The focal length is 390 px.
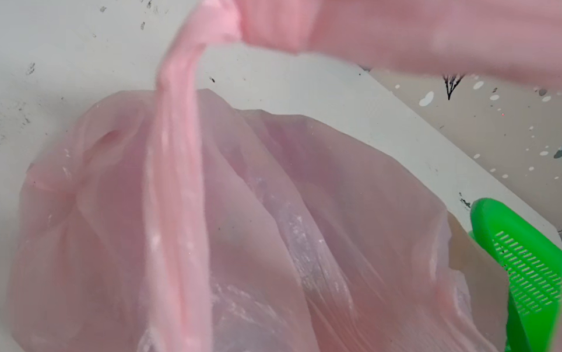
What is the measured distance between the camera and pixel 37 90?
0.806 feet

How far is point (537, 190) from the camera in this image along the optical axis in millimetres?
890

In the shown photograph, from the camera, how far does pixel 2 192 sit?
200 millimetres

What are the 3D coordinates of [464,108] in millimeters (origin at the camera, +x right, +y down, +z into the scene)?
(303, -111, 764)

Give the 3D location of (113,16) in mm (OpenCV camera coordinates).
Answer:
(-156, -140, 337)

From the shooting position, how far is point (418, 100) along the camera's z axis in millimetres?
749

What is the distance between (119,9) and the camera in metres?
0.347

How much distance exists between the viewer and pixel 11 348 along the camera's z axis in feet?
0.566

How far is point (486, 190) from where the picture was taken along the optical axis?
778 millimetres

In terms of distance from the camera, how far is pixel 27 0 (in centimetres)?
27.6

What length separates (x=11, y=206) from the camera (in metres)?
0.200

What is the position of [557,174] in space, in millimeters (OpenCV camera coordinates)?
(492, -6, 861)
